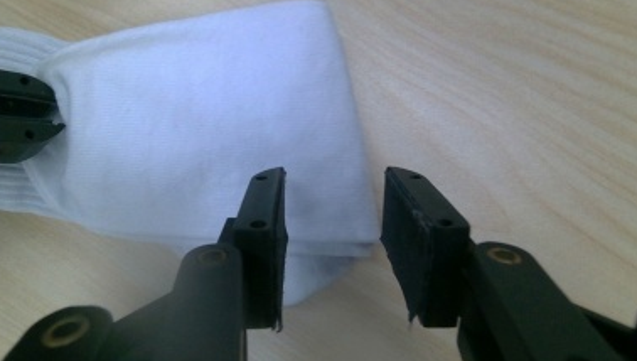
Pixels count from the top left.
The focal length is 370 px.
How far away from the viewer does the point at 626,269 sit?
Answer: It's 0.140 m away.
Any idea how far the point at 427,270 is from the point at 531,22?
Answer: Approximately 0.114 m.
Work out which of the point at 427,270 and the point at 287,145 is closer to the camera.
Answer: Going with the point at 427,270.
